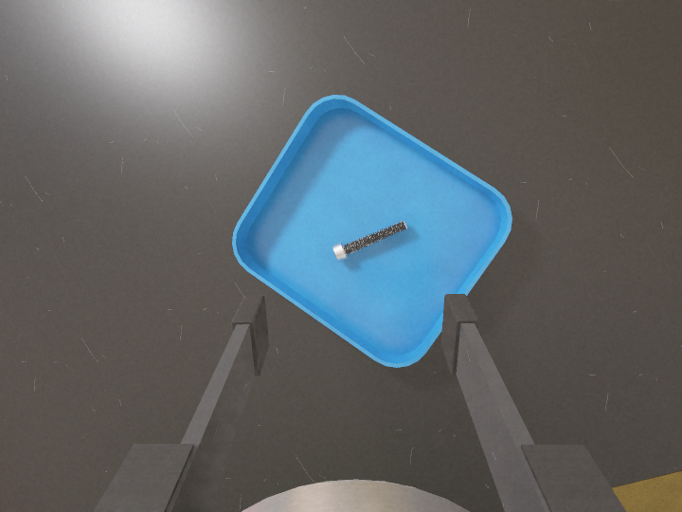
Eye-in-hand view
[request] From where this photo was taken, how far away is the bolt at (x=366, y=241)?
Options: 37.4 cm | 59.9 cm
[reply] 37.4 cm
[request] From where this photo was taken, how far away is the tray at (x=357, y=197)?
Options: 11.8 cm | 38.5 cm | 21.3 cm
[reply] 38.5 cm
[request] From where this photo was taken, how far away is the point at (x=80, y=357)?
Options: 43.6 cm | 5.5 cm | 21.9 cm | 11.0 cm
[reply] 43.6 cm
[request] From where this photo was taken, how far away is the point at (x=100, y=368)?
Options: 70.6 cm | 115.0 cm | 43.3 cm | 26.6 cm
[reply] 43.3 cm
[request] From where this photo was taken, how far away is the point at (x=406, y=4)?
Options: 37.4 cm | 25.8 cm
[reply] 37.4 cm
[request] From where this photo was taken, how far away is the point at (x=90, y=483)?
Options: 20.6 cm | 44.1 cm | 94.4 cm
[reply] 44.1 cm
